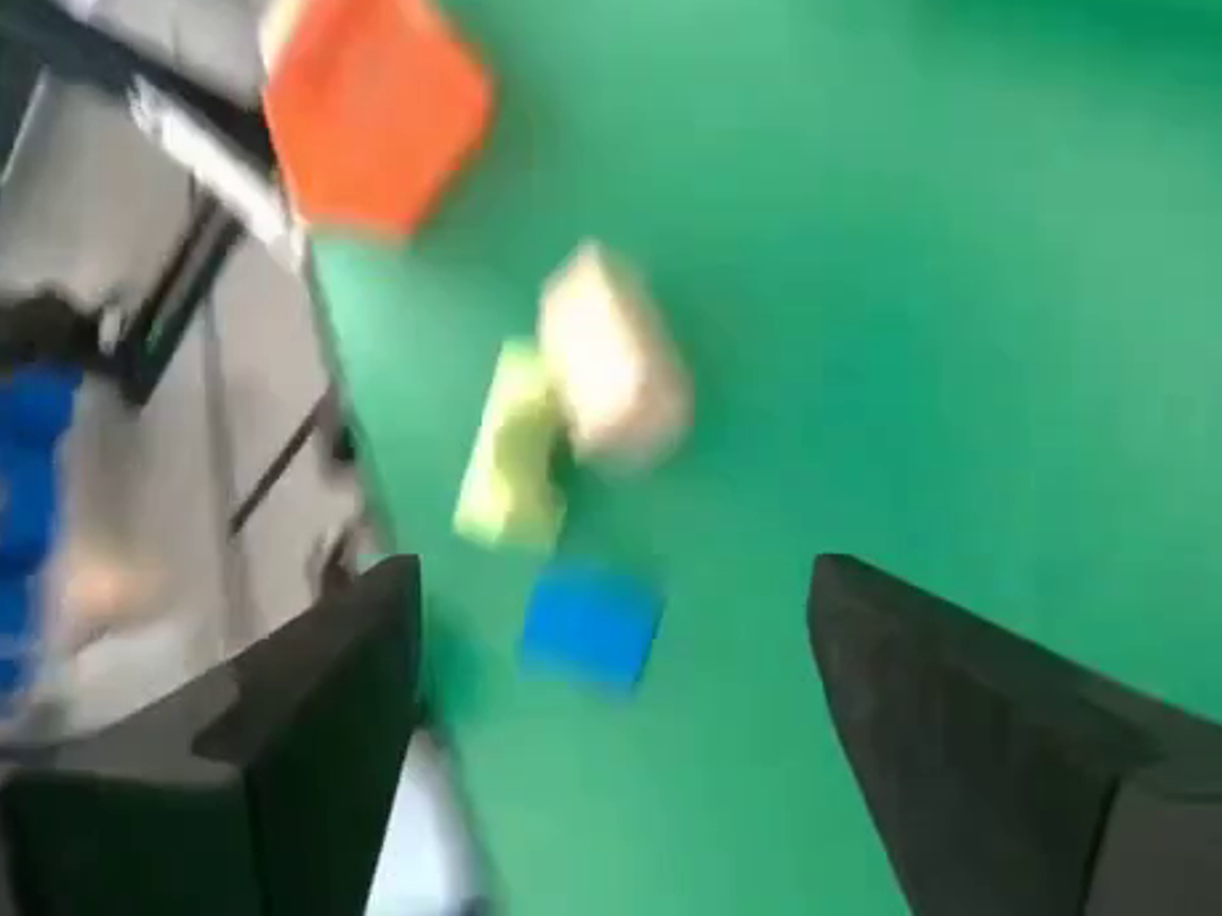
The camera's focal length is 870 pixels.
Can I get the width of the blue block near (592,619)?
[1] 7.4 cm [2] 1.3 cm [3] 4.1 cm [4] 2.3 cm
[3] 4.1 cm
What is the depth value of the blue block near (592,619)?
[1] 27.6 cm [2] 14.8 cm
[1] 27.6 cm
